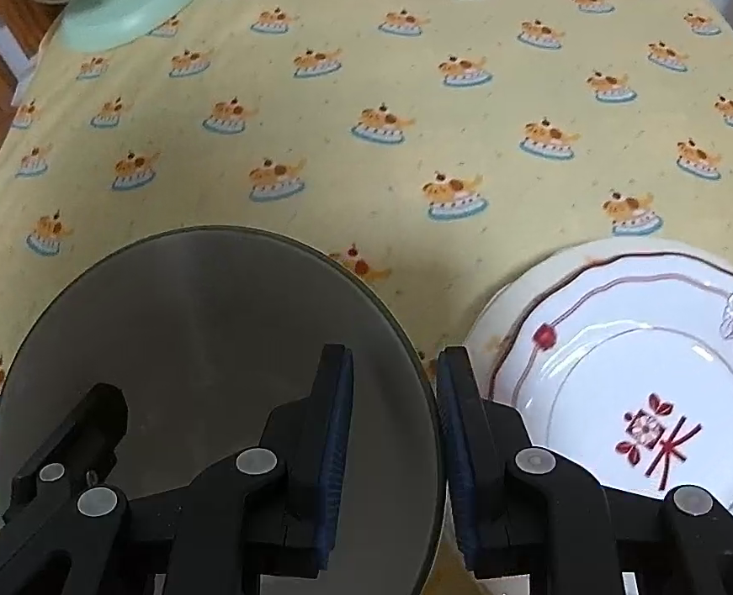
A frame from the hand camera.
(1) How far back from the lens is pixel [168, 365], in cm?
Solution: 15.3 centimeters
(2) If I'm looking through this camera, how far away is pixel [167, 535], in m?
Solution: 0.072 meters
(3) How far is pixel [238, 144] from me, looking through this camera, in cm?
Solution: 34.6 centimeters
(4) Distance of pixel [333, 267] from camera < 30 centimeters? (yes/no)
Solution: yes
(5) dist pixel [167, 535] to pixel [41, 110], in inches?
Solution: 18.3 inches
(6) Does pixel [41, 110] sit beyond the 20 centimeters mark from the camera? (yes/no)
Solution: yes
